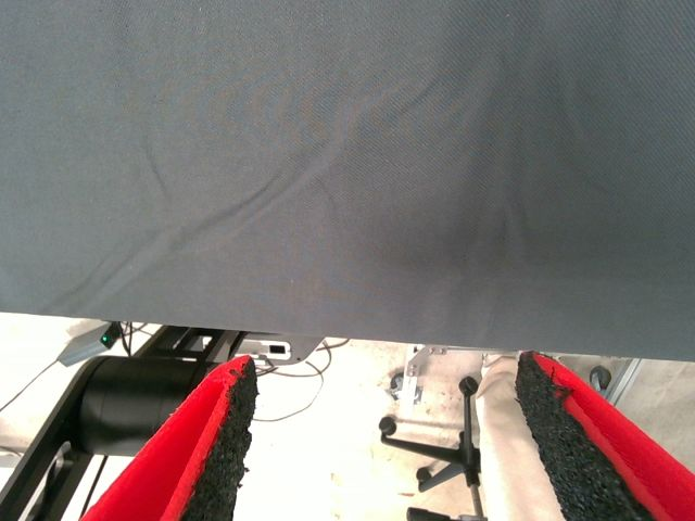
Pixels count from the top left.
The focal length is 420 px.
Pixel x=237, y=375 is 5 in above the table.
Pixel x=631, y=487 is 5 in above the table.
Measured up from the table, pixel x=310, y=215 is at 0 in.
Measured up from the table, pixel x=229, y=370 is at 4 in.
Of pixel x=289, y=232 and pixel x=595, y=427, pixel x=595, y=427 is higher.
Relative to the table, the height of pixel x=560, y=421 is 5 in.
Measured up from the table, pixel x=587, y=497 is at 5 in.
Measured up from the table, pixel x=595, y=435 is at 5 in.
